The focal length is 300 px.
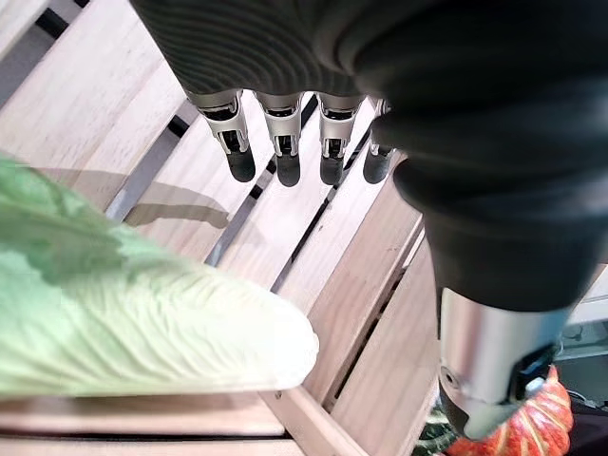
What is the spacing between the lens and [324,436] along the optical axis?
23.1 centimetres

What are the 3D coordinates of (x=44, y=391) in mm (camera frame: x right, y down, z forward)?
(-97, 53, 109)

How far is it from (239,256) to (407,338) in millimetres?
163

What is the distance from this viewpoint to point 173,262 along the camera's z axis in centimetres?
15.9

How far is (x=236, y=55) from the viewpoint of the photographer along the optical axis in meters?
0.073

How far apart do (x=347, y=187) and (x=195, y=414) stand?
0.220 m

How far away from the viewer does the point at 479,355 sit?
0.067 m

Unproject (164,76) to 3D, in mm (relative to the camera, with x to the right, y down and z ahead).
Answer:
(-86, -100, 177)

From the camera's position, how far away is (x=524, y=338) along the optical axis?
0.061 metres

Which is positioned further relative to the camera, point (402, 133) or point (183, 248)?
point (183, 248)

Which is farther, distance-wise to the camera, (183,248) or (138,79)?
(183,248)

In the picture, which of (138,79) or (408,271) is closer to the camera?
(138,79)

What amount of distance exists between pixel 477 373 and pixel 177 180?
0.199 metres

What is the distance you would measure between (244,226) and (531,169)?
0.709ft

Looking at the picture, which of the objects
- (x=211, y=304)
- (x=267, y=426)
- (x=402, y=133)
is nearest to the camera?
(x=402, y=133)

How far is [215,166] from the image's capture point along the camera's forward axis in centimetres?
21.3

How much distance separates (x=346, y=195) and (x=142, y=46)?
191mm

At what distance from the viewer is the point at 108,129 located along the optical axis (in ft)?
0.557

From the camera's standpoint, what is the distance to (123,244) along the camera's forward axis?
145 mm

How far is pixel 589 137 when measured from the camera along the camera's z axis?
0.140 ft

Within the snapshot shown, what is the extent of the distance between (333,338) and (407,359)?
0.237 ft

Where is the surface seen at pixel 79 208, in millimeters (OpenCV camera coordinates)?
(-116, -19, 150)

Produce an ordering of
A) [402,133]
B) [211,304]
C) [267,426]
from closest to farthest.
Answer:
[402,133] → [211,304] → [267,426]
